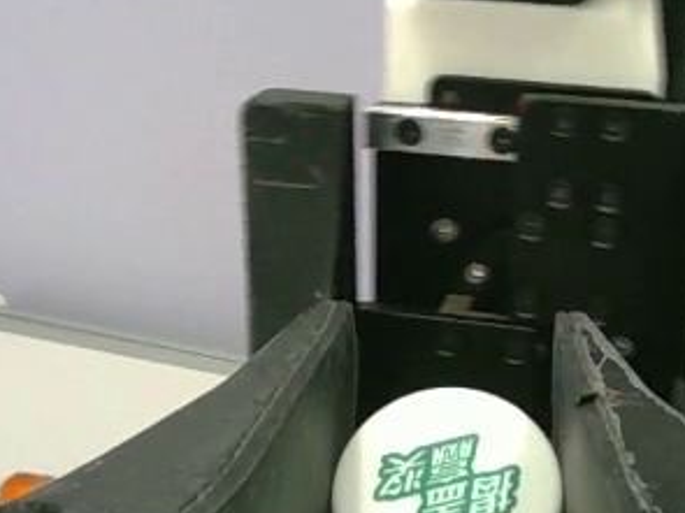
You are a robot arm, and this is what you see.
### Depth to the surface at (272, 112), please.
8.1 in.

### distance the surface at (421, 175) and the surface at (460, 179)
0.3 in.

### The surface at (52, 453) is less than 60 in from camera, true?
Yes.

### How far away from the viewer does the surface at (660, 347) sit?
7.8 in.

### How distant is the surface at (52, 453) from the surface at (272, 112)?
32.5 in.

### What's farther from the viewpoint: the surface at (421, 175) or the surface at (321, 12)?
The surface at (321, 12).

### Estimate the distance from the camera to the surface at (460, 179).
8.4 in.

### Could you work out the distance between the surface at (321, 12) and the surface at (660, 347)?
29.7 in.

